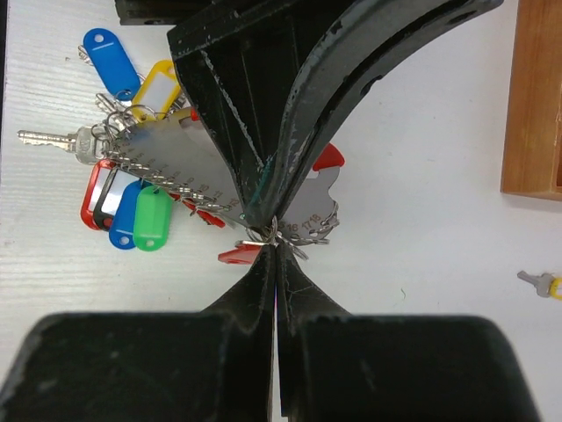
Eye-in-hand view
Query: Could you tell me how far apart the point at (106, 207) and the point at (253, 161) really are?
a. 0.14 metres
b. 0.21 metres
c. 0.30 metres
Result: a. 0.14 metres
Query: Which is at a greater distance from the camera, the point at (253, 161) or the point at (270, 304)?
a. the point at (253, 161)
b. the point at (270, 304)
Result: a. the point at (253, 161)
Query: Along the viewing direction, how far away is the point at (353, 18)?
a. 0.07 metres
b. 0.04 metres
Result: a. 0.07 metres
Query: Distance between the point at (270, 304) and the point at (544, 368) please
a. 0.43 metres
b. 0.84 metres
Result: a. 0.43 metres
